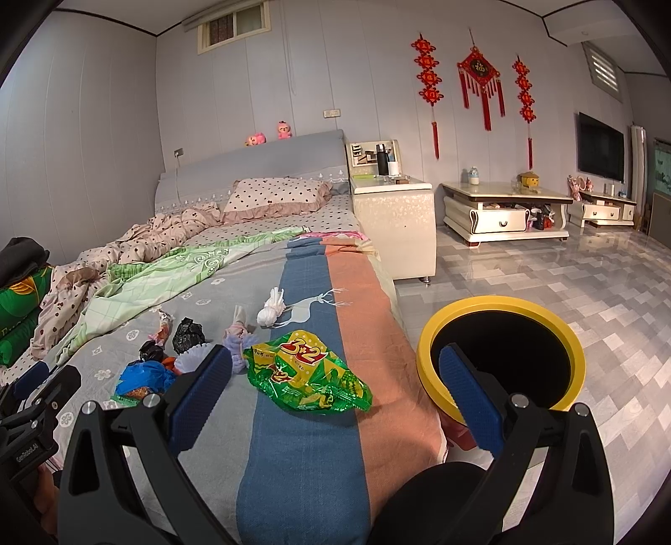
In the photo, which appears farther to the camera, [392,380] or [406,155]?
[406,155]

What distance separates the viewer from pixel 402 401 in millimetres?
301

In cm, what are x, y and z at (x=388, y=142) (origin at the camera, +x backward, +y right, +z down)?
(-208.3, 46.1, -116.9)

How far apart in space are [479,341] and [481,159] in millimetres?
2575

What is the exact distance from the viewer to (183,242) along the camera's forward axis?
1.53 m

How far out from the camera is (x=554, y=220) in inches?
74.94

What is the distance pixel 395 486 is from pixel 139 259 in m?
1.52

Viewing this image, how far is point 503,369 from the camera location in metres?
0.39

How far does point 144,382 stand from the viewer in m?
0.29

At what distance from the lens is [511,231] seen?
1859 millimetres

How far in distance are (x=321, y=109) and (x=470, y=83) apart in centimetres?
159.6

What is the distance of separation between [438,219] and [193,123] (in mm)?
2856

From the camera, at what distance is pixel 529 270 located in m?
1.48

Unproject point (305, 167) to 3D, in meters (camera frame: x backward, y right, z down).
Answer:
(-2.039, -0.268, -0.886)

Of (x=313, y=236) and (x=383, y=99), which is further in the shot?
(x=383, y=99)

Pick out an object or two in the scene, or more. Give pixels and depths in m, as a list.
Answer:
- green snack bag [308,373]: 0.311 m
- yellow-rimmed bin [501,356]: 0.398 m

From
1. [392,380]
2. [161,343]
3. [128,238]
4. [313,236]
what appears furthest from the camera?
[128,238]

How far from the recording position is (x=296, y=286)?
2.050 feet
